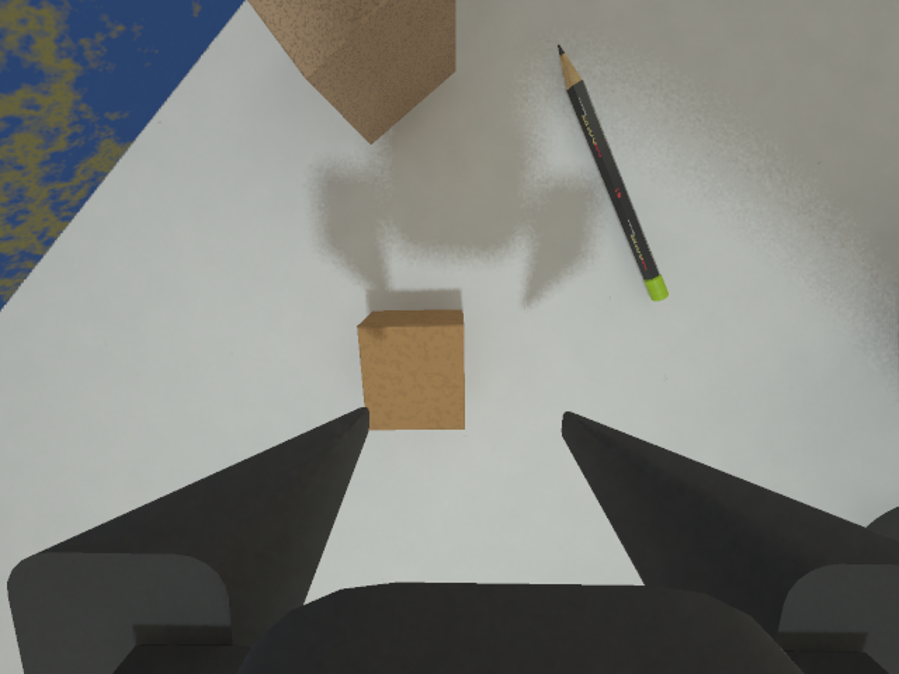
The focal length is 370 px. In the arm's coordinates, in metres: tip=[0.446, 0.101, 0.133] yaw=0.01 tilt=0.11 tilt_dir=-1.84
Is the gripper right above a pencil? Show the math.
Pencil: pixel (613, 179)
Spot straight below the gripper: (463, 366)
Gap right in the picture ~ 0.078 m
Gap up in the picture ~ 0.101 m
Picture right, in the arm's axes = (cos(yaw), sin(yaw)) = (cos(0.01), sin(0.01)) = (1.000, 0.010)
Picture up, in the arm's axes = (-sin(yaw), cos(yaw)) = (-0.010, 1.000)
Move = gap right * picture right + gap up * picture up = 0.078 * (1.000, 0.010) + 0.101 * (-0.010, 1.000) = (0.077, 0.102) m
Target = tip + move = (0.446, 0.101) + (0.077, 0.102) = (0.523, 0.203) m
Length of the move = sqrt(0.077**2 + 0.102**2) = 0.128 m
Lined up (within 0.02 m)? 0.128 >= 0.02, so no
